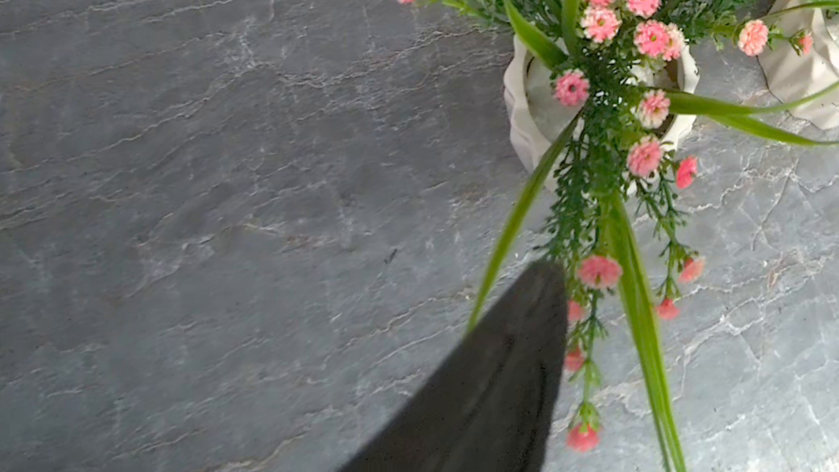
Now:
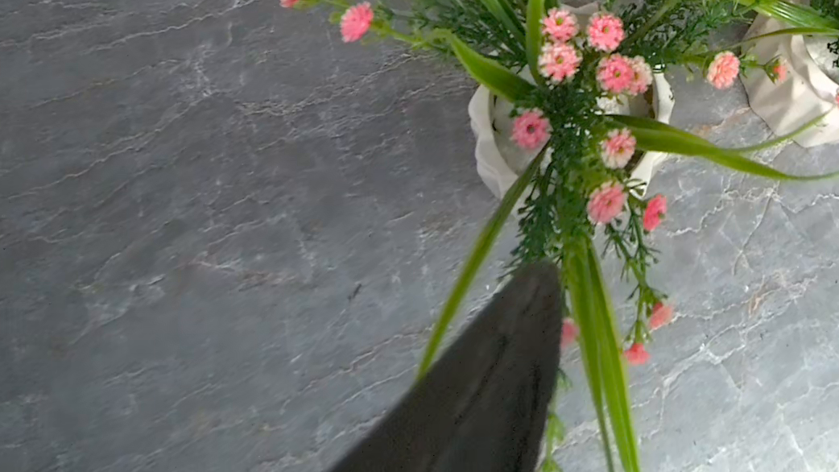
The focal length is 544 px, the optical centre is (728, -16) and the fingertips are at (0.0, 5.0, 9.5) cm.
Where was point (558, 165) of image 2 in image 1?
[592, 130]
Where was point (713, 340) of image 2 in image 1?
[733, 312]
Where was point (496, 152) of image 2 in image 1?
[530, 120]
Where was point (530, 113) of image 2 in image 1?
[571, 74]
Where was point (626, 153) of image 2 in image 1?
[661, 114]
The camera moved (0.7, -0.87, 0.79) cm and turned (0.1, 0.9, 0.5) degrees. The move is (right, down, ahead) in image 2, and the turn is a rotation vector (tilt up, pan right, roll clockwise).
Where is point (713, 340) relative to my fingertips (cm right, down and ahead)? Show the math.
Match in image 1: (733, 312)
Lens distortion: small
Corrected for the turn = (733, 312) rotated by (-0.1, -0.9, -0.5) degrees = (727, 313)
Parallax in y = 313 - 340 = -27 px
Pixels from centre = 313 - (-16) = 329 px
Depth = (focal length · move down - pixels from centre · move ahead) / parallax = (544 · (-0.87) - 329 · 0.79) / (-27) = (-473.28 - 259.91) / (-27) = -733.19 / (-27) = 27.2 cm
Right of the camera ≈ -0.8 cm
Down from the camera ≈ 16.7 cm
From the fingertips = (right, down, depth) - fingertips = (-0.8, 16.7, 27.2) - (0.0, 5.0, 9.5) = (-0.8, 11.7, 17.7) cm
Between the fingers? no
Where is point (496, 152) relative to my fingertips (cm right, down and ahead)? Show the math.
Match in image 1: (530, 120)
Lens distortion: small
Corrected for the turn = (530, 120) rotated by (-0.1, -0.9, -0.5) degrees = (521, 124)
Parallax in y = 124 - 152 = -28 px
Pixels from centre = 124 - (-16) = 140 px
Depth = (focal length · move down - pixels from centre · move ahead) / parallax = (544 · (-0.87) - 140 · 0.79) / (-28) = (-473.28 - 110.6) / (-28) = -583.88 / (-28) = 20.9 cm
Right of the camera ≈ -8.9 cm
Down from the camera ≈ 6.1 cm
From the fingertips = (right, down, depth) - fingertips = (-8.9, 6.1, 20.9) - (0.0, 5.0, 9.5) = (-8.9, 1.1, 11.4) cm
Between the fingers? no
